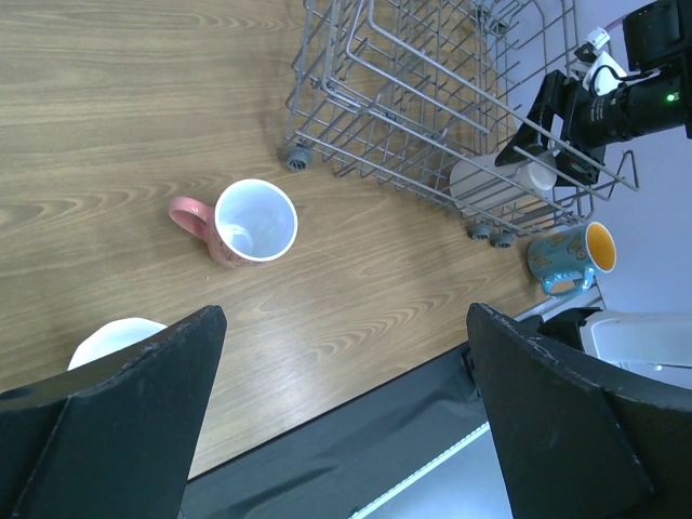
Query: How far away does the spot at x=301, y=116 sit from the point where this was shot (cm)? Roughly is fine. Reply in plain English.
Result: It's 58 cm away.
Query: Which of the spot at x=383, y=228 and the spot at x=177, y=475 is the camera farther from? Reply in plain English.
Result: Probably the spot at x=383, y=228.
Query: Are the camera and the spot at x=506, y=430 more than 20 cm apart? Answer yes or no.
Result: no
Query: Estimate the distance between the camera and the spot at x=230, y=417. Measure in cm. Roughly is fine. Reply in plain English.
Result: Depth: 45 cm.
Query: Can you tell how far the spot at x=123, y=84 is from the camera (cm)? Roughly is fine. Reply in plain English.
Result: 47 cm.
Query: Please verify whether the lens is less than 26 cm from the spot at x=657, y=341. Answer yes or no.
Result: no
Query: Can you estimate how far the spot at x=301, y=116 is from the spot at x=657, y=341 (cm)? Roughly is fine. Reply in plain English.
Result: Approximately 53 cm.
